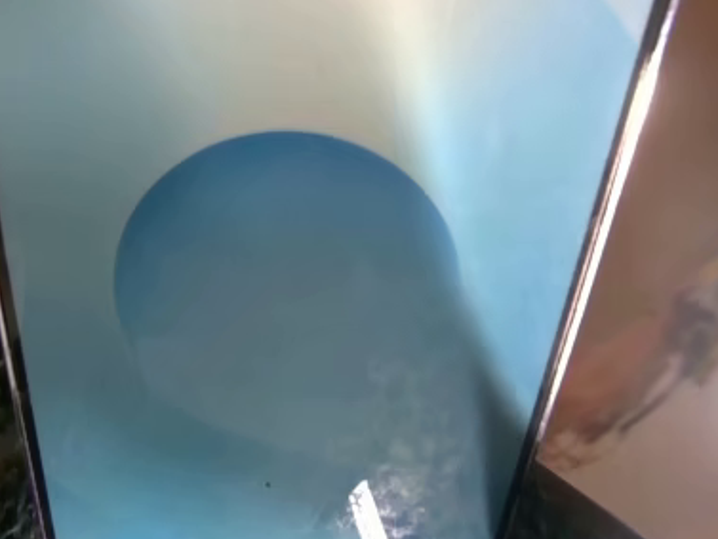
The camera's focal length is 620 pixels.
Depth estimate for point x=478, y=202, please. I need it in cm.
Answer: About 7.0 cm.
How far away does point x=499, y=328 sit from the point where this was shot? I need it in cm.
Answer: 7.7 cm, roughly.
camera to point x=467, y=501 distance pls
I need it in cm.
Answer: Estimated at 8.9 cm.
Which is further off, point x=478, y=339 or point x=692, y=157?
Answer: Point x=692, y=157 lies farther out.
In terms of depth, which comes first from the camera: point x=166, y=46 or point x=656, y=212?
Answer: It's point x=166, y=46.
